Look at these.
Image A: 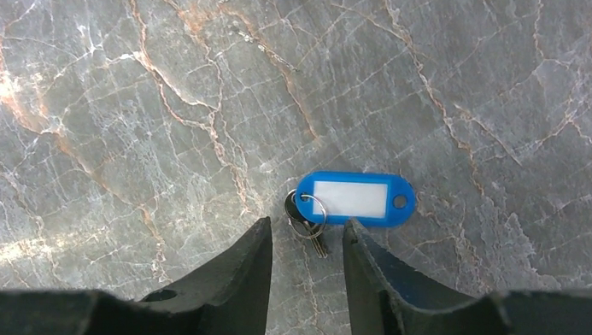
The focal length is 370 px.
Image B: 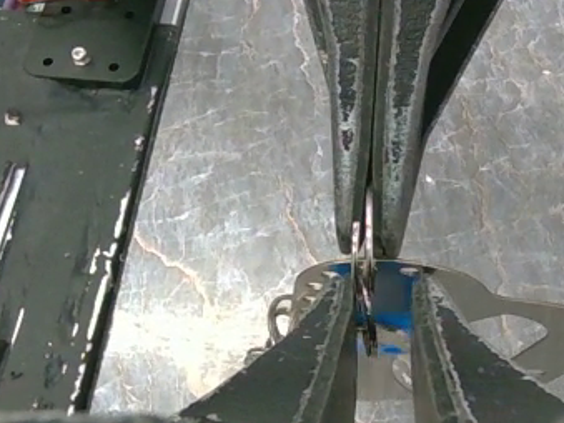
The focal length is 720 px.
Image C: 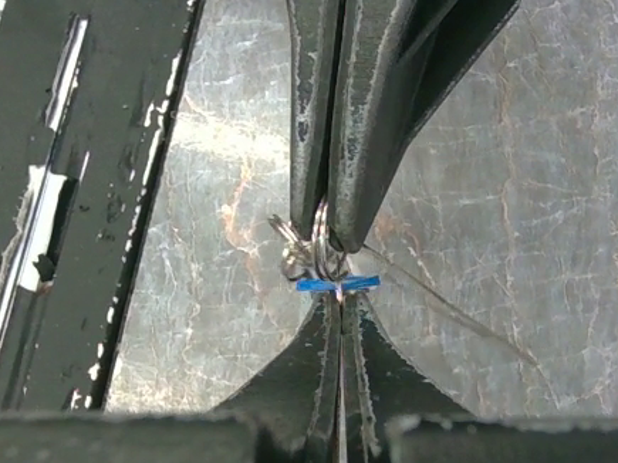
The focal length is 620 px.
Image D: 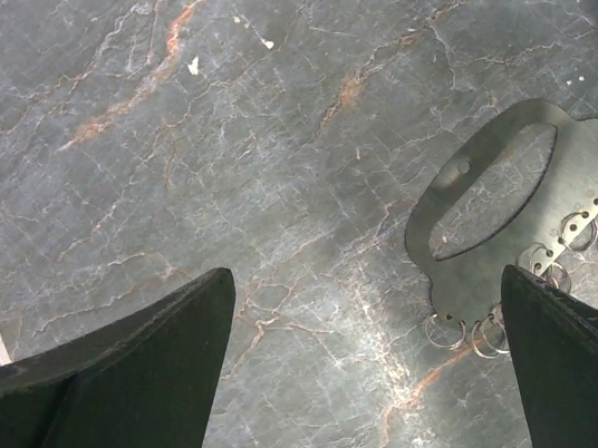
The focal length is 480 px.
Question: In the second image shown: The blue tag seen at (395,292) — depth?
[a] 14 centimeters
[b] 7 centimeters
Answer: a

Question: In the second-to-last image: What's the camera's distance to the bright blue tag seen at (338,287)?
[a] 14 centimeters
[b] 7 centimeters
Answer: a

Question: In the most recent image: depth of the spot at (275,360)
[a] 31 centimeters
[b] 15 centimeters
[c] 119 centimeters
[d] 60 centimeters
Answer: a

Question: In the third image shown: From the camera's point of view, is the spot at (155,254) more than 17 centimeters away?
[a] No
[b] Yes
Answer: b

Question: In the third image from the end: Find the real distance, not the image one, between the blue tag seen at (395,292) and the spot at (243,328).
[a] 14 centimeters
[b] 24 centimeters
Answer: b

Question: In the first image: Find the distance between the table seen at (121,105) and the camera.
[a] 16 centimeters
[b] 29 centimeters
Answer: a

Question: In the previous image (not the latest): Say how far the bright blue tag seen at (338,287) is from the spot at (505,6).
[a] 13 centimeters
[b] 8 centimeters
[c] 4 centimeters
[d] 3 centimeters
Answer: b

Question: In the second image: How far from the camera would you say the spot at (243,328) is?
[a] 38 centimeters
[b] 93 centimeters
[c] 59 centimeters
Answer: a

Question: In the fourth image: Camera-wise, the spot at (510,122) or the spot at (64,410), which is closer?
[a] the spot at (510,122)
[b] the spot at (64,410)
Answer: b

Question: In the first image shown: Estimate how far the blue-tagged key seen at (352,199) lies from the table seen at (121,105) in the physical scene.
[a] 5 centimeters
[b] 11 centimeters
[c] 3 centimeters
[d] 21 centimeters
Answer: b

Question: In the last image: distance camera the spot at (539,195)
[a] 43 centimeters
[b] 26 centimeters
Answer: b

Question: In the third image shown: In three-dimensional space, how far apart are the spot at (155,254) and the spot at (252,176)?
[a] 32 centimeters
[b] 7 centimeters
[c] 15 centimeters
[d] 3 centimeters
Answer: b

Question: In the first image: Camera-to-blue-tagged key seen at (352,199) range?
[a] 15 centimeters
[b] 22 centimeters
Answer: a

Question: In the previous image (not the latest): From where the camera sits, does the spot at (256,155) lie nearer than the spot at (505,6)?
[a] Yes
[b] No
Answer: b

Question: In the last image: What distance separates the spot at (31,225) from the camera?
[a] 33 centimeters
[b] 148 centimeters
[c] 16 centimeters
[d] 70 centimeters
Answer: a

